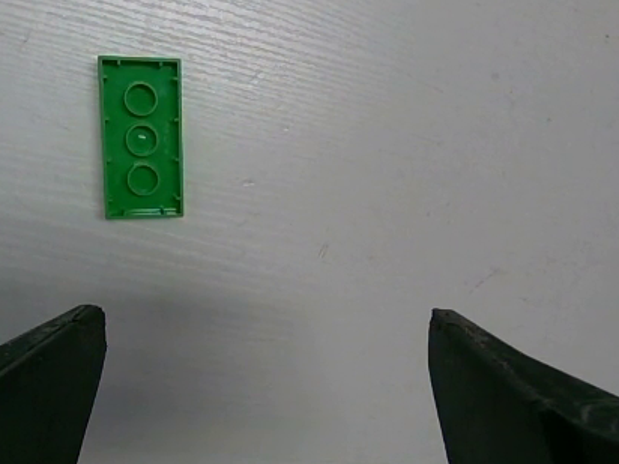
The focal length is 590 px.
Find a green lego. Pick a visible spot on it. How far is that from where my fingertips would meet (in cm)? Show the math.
Where the fingertips would meet: at (263, 321), depth: about 14.9 cm
Green lego: at (140, 92), depth: about 23.6 cm
Forward = object depth - fingertip depth = 23.6 - 14.9 = 8.7 cm
Right of the fingertips: about -5.3 cm
Down from the fingertips: about -8.2 cm
Total distance = sqrt(forward^2 + right^2 + down^2) = sqrt(8.7^2 + (-5.3)^2 + (-8.2)^2) = 13.1 cm
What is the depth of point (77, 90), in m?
0.236
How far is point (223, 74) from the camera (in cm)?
25.1
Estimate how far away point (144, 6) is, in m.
0.236
